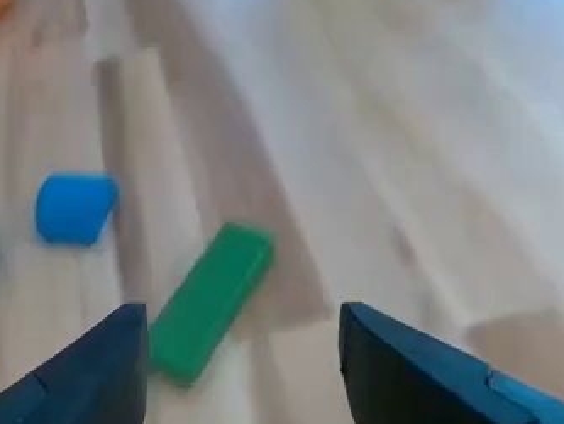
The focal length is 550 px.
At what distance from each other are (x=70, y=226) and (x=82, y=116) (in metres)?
0.098

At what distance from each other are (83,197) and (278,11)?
0.206 metres

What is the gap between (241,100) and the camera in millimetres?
326

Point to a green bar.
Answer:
[212, 301]

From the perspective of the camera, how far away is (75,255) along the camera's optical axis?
0.257 metres

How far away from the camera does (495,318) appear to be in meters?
0.231

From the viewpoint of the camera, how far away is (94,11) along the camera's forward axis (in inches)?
16.00

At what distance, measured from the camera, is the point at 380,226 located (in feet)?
0.859

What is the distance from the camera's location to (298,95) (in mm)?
327

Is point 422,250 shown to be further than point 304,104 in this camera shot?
No

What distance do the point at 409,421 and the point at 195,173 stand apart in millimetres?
223

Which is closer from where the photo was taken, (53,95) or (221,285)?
(221,285)

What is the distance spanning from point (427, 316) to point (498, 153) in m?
0.102

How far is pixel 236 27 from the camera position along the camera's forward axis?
0.377 m

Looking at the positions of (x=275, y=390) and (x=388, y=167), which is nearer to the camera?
(x=275, y=390)

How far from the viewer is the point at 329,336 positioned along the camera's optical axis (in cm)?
22.6

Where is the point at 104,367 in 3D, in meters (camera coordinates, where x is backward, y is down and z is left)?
(-0.074, 0.022, 0.025)

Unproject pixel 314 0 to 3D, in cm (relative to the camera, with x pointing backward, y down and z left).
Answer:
(-39.2, -14.5, -2.0)
